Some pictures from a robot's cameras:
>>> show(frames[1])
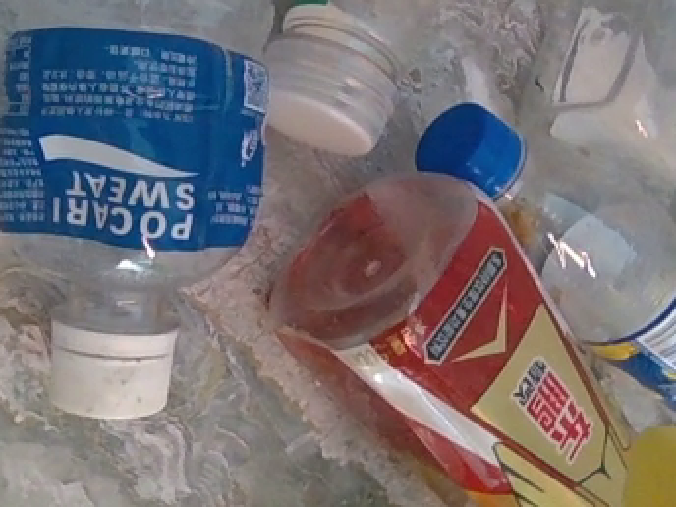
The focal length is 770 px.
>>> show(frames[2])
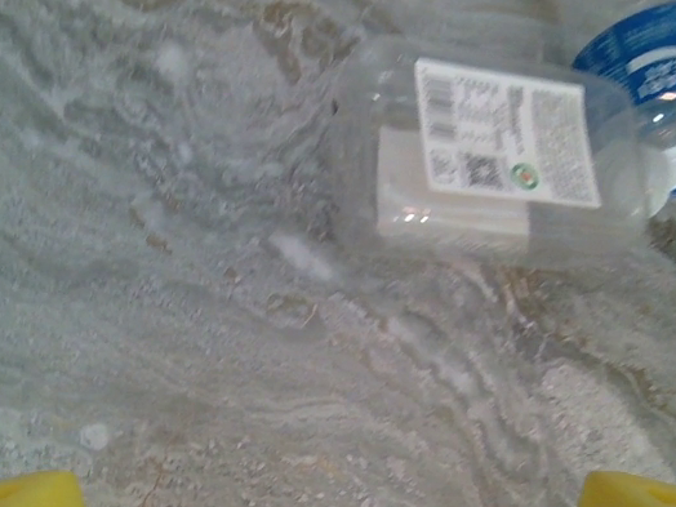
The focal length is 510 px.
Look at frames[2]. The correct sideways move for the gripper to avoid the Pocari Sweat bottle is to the left.
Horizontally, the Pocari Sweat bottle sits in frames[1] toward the left.
